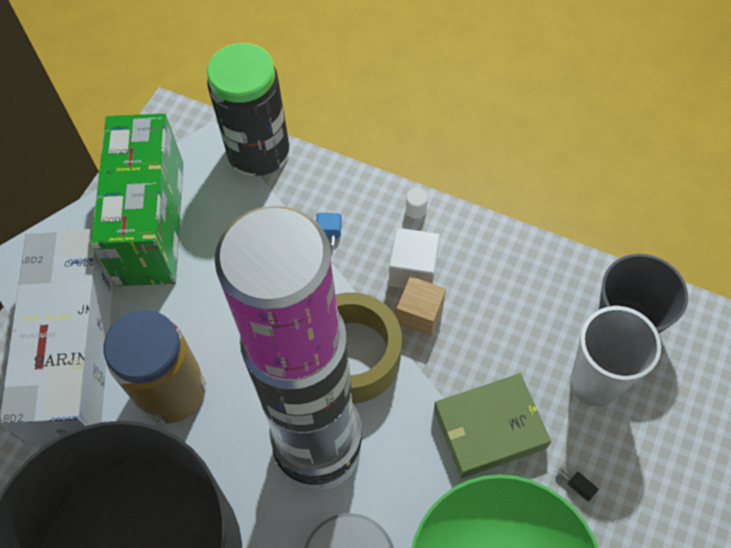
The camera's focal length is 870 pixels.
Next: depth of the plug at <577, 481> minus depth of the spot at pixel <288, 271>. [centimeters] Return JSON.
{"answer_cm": 34.1}
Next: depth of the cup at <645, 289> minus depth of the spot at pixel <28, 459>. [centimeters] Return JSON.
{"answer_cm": 15.6}
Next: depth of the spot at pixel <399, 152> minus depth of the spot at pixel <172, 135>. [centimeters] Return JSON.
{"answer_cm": 89.5}
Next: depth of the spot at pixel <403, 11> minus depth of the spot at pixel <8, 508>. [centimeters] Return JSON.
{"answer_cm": 129.0}
